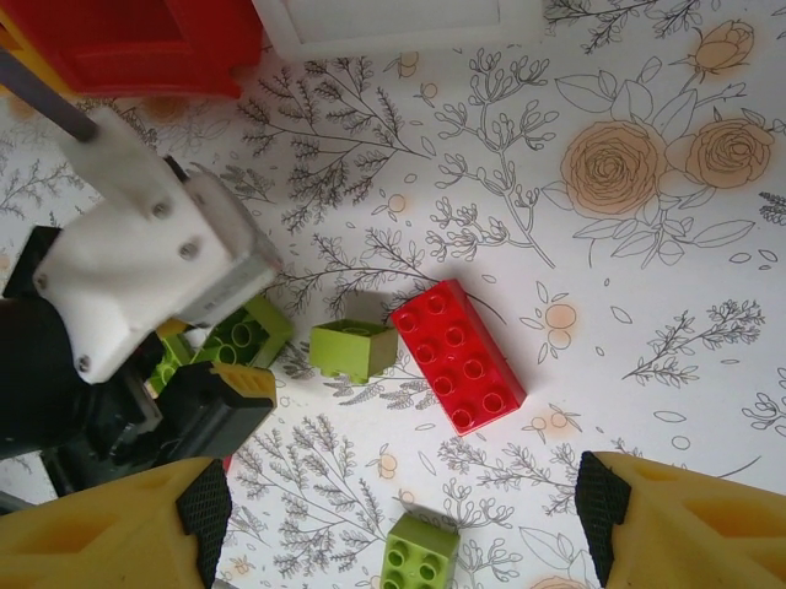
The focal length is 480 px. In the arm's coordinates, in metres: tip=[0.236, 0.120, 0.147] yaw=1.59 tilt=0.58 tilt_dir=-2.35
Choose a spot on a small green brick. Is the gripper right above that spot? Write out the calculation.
Small green brick: at (421, 551)
Where the gripper would land: (523, 360)
Offset right in the image ≈ -0.044 m
Offset up in the image ≈ -0.091 m
Image right, in the arm's axes = (cos(yaw), sin(yaw)) = (cos(1.59), sin(1.59)) = (-0.019, 1.000)
Image up, in the arm's axes = (-sin(yaw), cos(yaw)) = (-1.000, -0.019)
Move = offset right × image right + offset up × image up = -0.044 × (-0.019, 1.000) + (-0.091) × (-1.000, -0.019) = (0.092, -0.042) m
New position = tip + move = (0.236, 0.120) + (0.092, -0.042) = (0.328, 0.078) m
Length of the move = √(0.092² + (-0.042)²) = 0.101 m
Lined up (within 0.02 m)? 0.101 ≥ 0.02, so no
